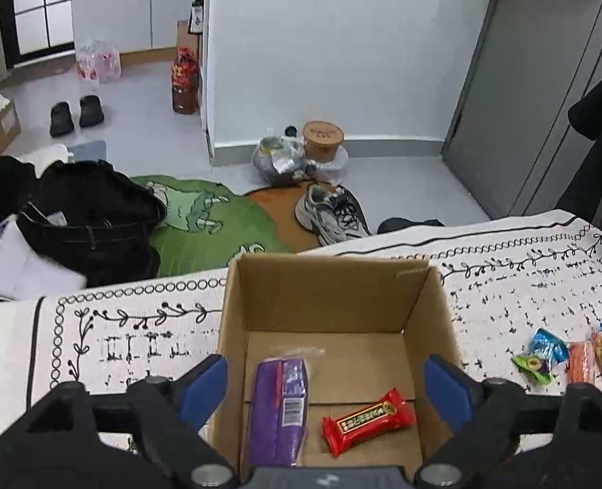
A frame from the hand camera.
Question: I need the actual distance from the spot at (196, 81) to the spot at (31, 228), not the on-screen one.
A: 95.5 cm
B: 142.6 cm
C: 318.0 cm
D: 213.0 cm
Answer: A: 95.5 cm

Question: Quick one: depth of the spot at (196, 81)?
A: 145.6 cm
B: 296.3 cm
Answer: A: 145.6 cm

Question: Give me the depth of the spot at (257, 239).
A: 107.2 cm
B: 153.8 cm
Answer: A: 107.2 cm

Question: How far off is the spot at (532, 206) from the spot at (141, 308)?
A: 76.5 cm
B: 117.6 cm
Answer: B: 117.6 cm

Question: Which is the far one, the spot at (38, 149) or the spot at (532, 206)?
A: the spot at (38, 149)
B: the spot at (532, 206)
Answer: A: the spot at (38, 149)

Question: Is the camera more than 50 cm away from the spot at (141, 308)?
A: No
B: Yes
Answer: A: No

